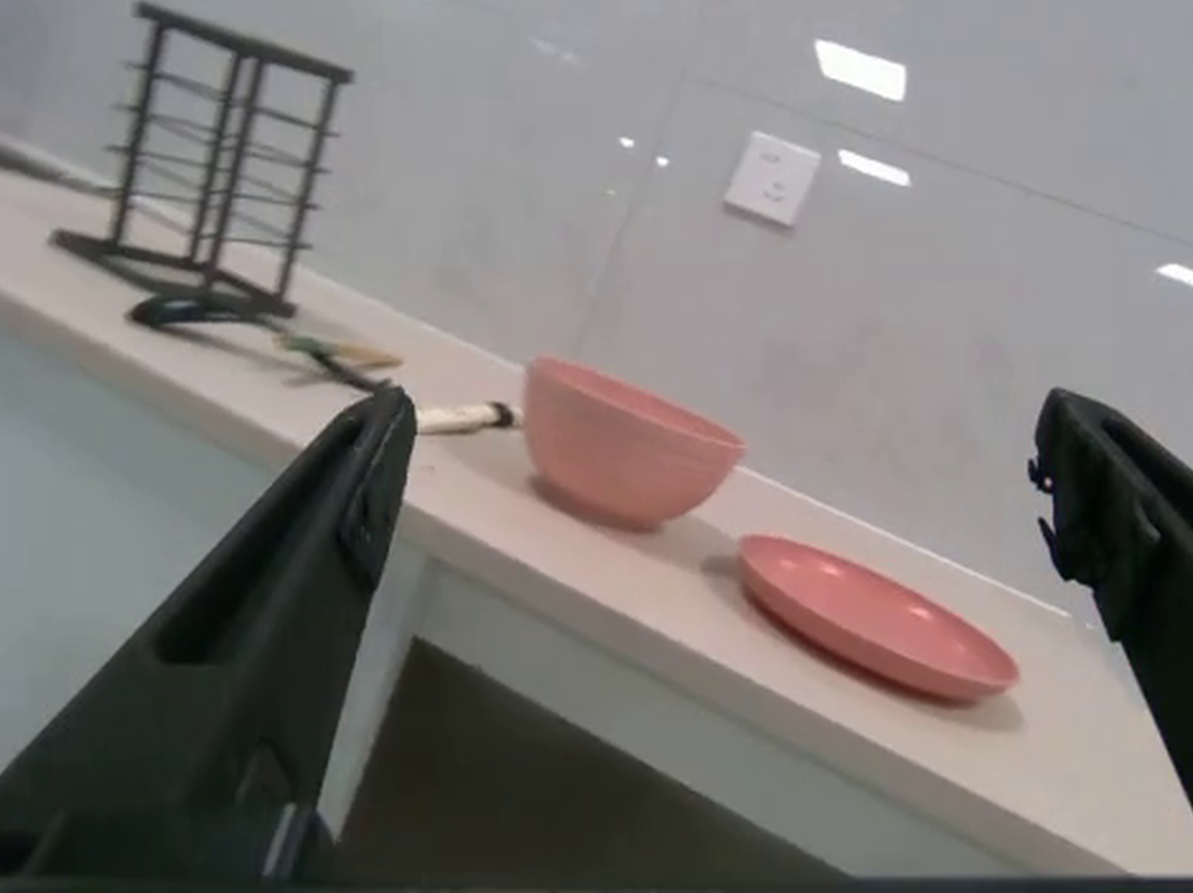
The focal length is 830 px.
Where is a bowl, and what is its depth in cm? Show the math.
Position in the image: (637, 459)
Edges: (524, 414), (708, 496)
Apparent size = √((708 - 524)² + (496 - 414)²) = 201 px
Real size ≈ 12.0 cm
Distance from the camera = focal length · real size / apparent size = 830 · 12.0 / 201 = 49.6 cm
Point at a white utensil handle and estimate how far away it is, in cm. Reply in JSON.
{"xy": [479, 418], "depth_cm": 59.0}
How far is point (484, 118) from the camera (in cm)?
106.7
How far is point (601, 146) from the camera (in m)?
1.015
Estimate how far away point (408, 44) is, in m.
1.100
